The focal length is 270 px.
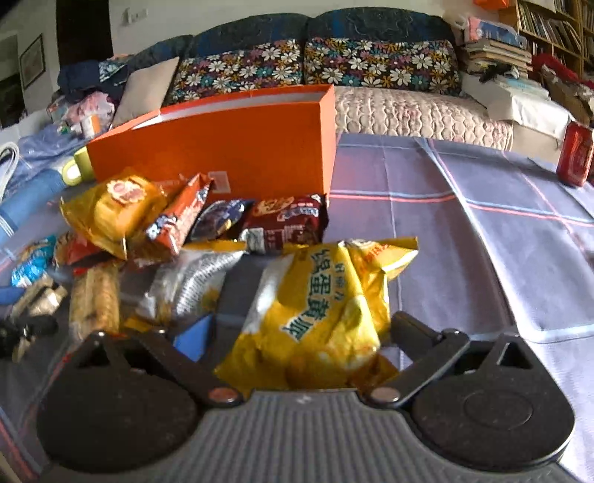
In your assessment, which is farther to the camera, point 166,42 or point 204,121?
point 166,42

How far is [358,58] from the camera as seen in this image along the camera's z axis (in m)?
1.04

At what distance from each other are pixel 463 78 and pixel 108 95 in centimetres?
192.6

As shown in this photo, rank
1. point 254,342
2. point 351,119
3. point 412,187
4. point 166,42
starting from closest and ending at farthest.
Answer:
point 254,342 → point 412,187 → point 351,119 → point 166,42

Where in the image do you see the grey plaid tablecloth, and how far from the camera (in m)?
[464, 223], 0.216 m

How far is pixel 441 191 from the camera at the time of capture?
26.6 cm

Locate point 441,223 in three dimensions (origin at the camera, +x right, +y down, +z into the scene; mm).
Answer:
(120, -21, 224)

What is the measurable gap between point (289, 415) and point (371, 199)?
0.24 metres

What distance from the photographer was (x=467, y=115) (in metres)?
0.68

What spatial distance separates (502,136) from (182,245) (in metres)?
0.92

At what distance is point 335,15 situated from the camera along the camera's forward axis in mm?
1072

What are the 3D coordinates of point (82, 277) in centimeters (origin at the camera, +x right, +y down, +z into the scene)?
(-18.1, 2.5, 16.9)

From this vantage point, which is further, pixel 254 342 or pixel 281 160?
pixel 281 160

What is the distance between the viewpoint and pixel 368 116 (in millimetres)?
724

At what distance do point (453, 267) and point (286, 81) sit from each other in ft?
4.01

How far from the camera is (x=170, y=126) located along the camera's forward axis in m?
0.21

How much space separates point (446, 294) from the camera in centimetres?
16.3

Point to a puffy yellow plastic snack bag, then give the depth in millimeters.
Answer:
[327,304], 111 millimeters

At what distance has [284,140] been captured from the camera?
0.684 ft
